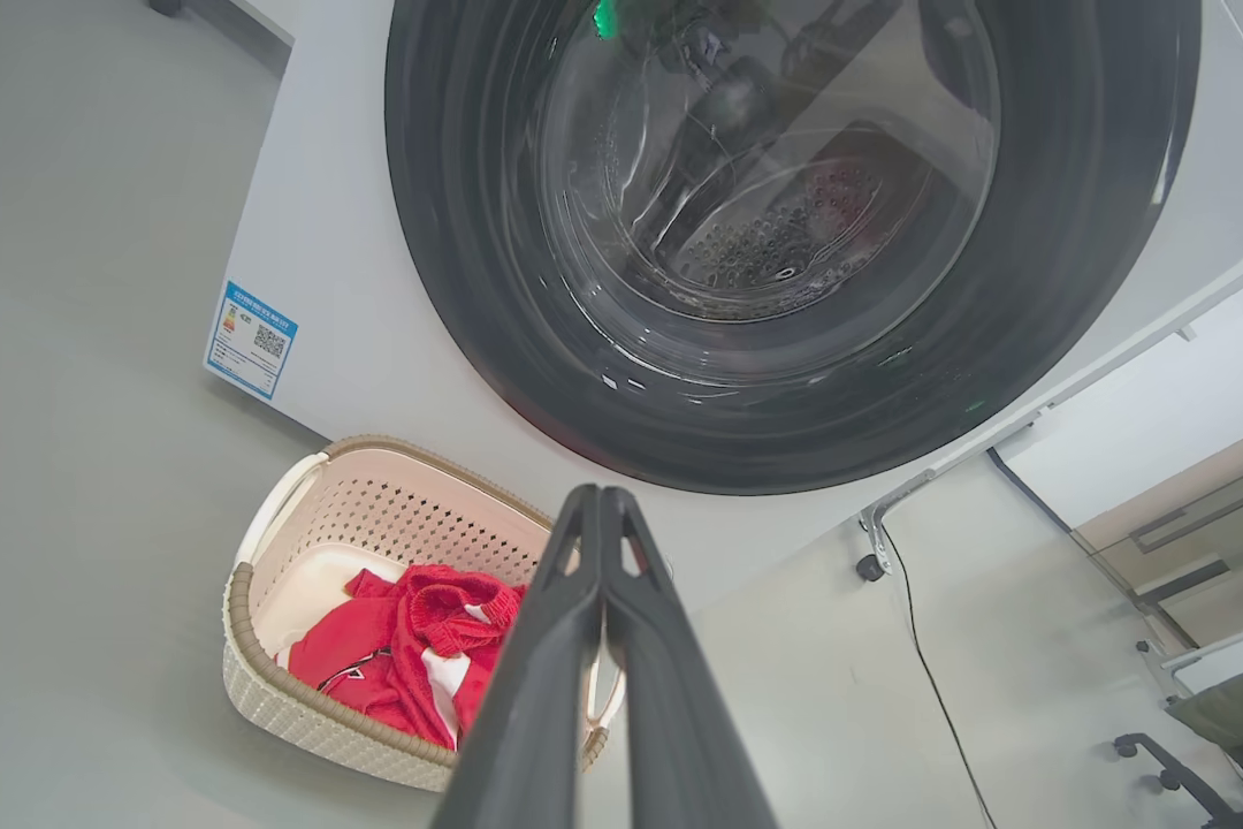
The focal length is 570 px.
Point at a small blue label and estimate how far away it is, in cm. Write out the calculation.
Location: (251, 343)
Edges: (214, 327), (287, 355)
Size in pixels = sqrt((287 - 214)^2 + (355 - 327)^2) = 78 px
True size ≈ 6.8 cm
Distance = focal length * true size / size in pixels = 570 * 6.8 / 78 = 49.7 cm
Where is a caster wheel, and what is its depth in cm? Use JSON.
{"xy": [870, 568], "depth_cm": 114.0}
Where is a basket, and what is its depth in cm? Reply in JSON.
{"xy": [374, 508], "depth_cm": 47.6}
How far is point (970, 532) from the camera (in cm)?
184.7
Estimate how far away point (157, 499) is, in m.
0.440
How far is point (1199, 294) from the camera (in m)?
0.352
